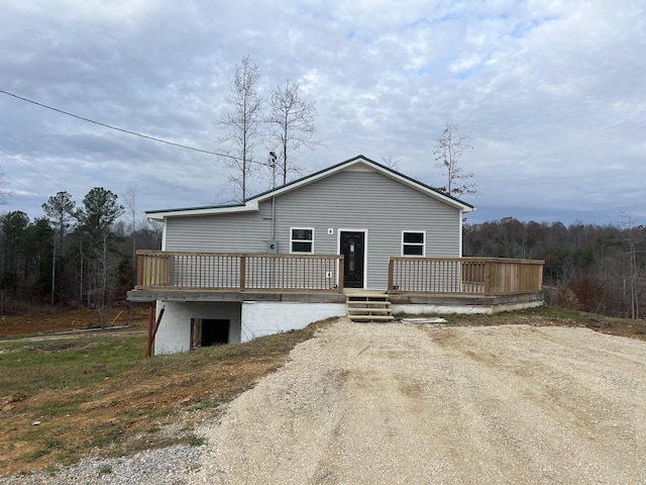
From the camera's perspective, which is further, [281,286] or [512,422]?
[281,286]

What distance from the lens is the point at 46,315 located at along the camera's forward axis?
42.9 meters

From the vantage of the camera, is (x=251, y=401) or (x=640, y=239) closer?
(x=251, y=401)

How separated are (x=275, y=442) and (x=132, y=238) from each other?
189 ft

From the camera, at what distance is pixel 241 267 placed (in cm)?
1159

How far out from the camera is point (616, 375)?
21.7ft

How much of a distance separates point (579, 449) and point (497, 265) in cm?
817

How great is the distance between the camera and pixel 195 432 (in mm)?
4562

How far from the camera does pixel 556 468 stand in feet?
12.2

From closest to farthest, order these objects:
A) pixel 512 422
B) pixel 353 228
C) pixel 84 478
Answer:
pixel 84 478 → pixel 512 422 → pixel 353 228

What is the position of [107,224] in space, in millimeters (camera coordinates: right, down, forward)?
(-22270, -1825, 46469)

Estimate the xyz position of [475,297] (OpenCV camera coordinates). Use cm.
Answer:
(395, 142, 1160)

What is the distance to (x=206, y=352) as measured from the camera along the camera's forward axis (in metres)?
9.02

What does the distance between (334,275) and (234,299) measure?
104 inches

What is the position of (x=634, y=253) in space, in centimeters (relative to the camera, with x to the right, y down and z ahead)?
(2419, 82, 3494)

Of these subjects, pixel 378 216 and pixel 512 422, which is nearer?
pixel 512 422

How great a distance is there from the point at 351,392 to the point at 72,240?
180ft

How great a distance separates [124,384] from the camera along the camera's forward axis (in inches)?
271

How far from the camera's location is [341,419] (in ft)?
15.7

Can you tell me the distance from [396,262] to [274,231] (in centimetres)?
387

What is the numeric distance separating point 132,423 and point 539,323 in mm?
9631

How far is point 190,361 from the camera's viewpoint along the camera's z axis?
8109 mm

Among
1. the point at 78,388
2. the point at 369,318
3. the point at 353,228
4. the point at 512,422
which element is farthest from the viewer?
the point at 353,228
